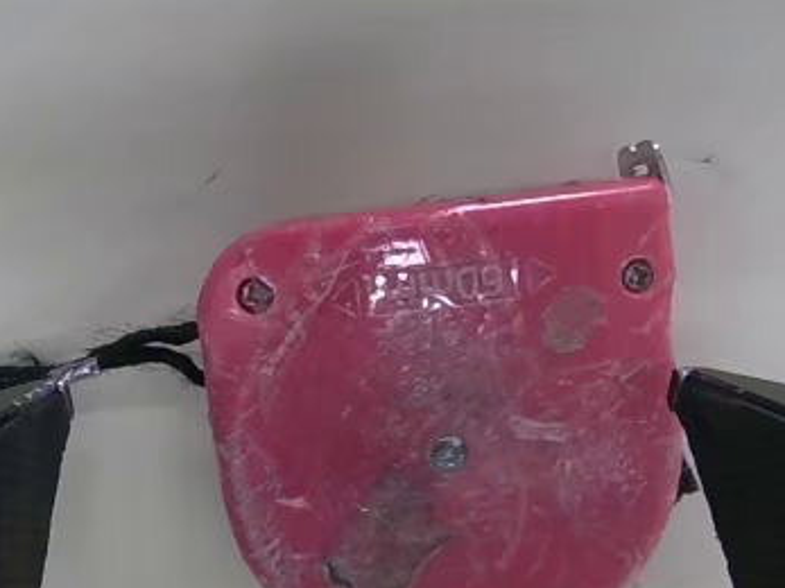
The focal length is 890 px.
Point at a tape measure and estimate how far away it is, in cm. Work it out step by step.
Pixel: (442, 421)
Edges: (217, 463), (668, 404)
Apparent span = sqrt((668 - 217)^2 + (463 - 404)^2) = 455 px
Physical span: about 5.3 cm
Depth = focal length * physical span / apparent span = 890 * 5.3 / 455 = 10.4 cm
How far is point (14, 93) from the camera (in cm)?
11.9
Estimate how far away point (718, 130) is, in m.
0.12
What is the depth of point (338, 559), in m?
0.10
